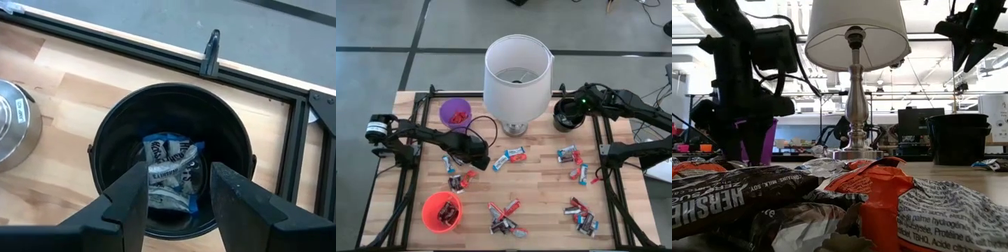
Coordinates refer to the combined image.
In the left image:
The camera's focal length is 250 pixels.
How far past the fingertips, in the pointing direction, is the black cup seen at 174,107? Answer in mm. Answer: 180 millimeters.
